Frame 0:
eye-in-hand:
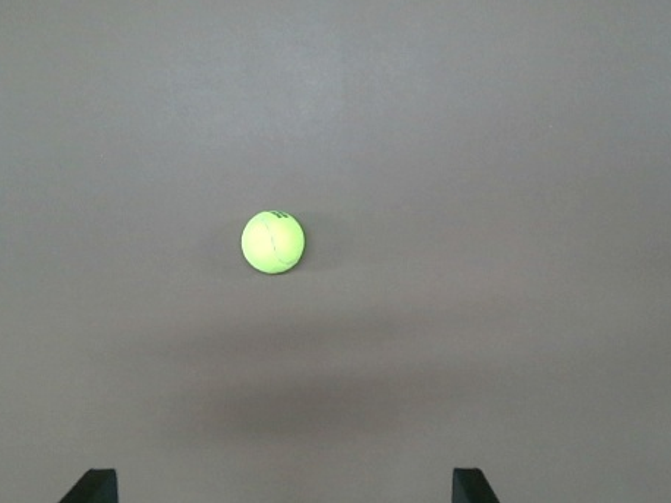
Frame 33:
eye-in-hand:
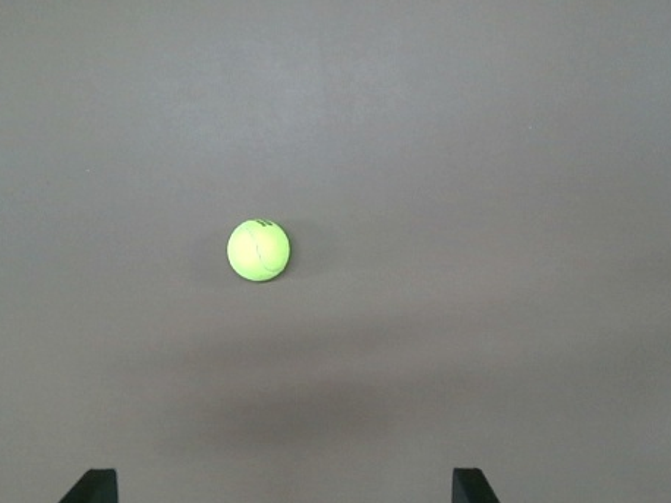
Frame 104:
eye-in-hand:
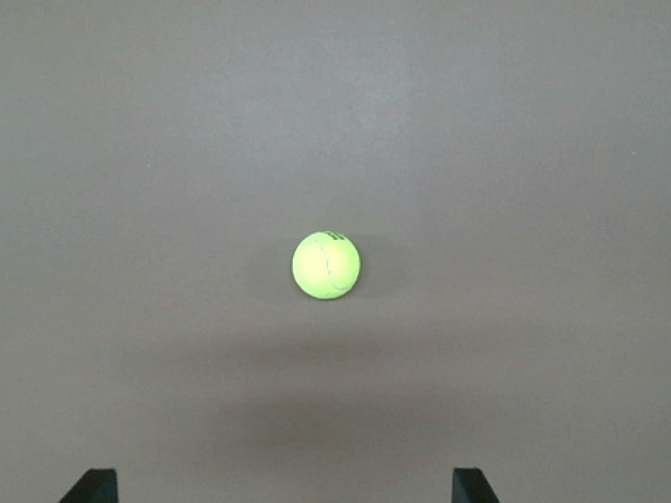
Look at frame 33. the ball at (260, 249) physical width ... 2.7 inches
